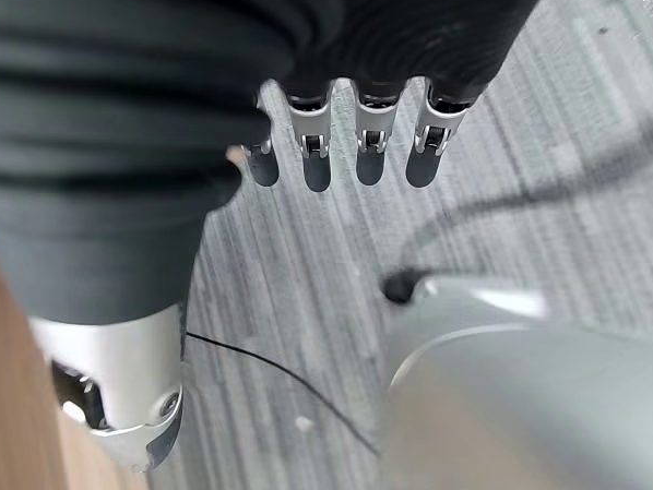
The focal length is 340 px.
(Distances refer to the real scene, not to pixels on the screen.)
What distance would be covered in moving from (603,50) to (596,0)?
104 mm

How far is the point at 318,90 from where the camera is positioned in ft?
0.349

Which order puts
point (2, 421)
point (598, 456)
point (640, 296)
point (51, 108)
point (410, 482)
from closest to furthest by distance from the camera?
point (51, 108)
point (598, 456)
point (410, 482)
point (640, 296)
point (2, 421)

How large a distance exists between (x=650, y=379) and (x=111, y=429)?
8.82 inches

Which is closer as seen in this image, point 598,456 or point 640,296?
point 598,456

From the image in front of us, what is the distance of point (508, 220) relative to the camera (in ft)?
2.043

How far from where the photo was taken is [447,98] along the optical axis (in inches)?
4.75

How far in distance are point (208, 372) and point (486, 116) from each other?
0.717m

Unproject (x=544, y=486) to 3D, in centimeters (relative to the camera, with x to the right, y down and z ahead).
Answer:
(8.4, 9.4, 13.6)

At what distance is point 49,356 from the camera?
0.205 ft

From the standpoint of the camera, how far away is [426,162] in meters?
0.167

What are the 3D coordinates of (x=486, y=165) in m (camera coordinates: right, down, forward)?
(0.282, -0.141, 0.649)

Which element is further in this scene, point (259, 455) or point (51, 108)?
point (259, 455)

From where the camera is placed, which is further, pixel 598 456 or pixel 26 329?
pixel 26 329

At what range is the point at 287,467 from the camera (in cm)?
60.1

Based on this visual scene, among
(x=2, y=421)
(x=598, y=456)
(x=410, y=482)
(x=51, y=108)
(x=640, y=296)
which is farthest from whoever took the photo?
(x=2, y=421)

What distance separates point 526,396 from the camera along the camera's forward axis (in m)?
0.169

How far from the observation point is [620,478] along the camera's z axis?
128 mm

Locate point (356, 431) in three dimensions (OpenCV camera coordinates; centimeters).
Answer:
(5.1, 32.5, 59.4)

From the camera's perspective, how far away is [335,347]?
0.629 m

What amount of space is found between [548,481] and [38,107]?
0.621 feet

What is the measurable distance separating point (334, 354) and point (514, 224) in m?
0.386

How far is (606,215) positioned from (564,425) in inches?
22.96
